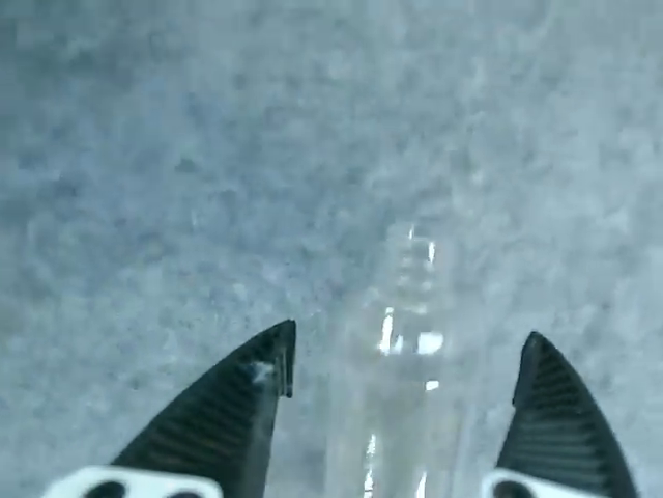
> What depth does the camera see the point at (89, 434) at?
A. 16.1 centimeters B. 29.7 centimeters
A. 16.1 centimeters
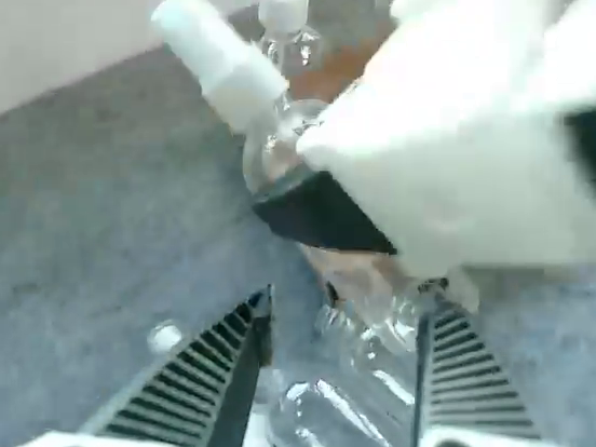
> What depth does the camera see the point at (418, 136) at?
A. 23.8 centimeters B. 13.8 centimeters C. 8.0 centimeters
C. 8.0 centimeters
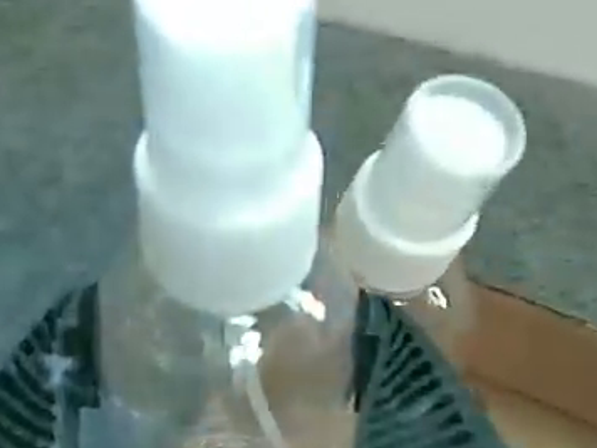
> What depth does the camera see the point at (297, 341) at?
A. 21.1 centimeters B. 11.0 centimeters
B. 11.0 centimeters
